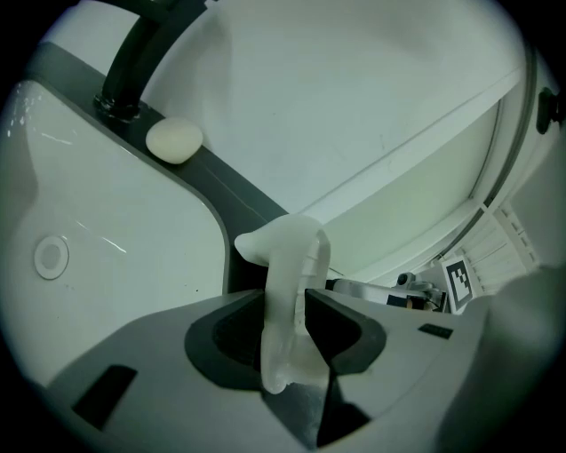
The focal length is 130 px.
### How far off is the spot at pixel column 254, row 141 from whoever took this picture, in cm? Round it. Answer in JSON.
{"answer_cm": 19}

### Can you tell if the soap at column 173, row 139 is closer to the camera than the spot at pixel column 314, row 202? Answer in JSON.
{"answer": true}

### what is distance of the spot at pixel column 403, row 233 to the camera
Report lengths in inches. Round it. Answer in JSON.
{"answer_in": 39}

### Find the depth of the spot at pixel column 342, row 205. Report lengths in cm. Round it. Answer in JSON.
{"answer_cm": 33}

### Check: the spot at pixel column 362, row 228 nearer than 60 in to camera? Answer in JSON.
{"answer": true}

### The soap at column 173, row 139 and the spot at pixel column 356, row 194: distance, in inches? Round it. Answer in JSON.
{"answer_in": 15}

